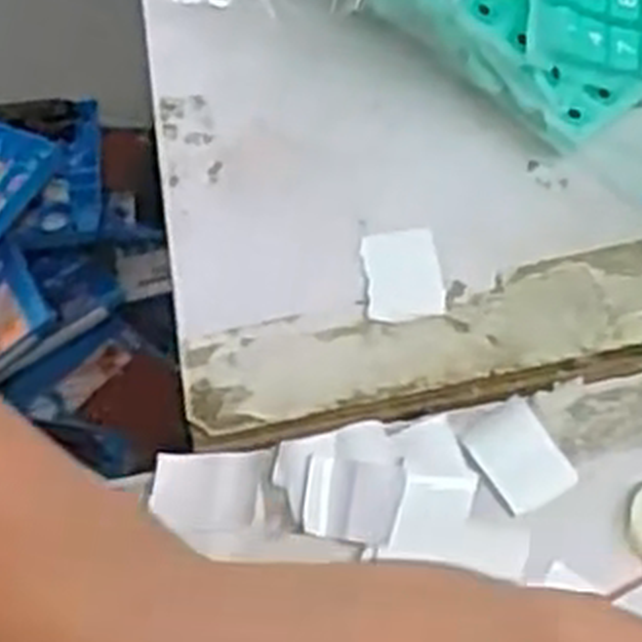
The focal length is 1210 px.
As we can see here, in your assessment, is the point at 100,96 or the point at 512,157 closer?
the point at 512,157

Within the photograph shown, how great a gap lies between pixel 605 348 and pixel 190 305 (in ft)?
0.378

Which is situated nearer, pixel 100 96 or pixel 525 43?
pixel 525 43

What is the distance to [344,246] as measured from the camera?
34.9cm

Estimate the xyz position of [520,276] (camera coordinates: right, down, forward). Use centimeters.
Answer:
(5.6, -1.2, 33.7)

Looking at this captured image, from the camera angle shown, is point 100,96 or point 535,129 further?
point 100,96

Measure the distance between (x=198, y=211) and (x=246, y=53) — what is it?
0.055 m

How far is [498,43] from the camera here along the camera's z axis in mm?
331

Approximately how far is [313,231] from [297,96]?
4.8 centimetres

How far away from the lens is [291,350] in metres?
0.337

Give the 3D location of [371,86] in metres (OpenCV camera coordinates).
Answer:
(0.015, -0.072, 0.369)

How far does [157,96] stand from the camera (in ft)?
1.249

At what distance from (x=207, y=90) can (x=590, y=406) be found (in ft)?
0.498

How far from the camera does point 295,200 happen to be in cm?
36.0

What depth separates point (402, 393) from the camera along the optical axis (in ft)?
1.083

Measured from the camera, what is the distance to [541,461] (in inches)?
12.80

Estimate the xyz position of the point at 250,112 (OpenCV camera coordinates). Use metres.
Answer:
(-0.022, -0.065, 0.374)

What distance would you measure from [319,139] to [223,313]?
65mm

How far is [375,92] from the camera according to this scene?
1.212 ft

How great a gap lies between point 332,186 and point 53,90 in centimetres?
80.6

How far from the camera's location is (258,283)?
0.345 metres
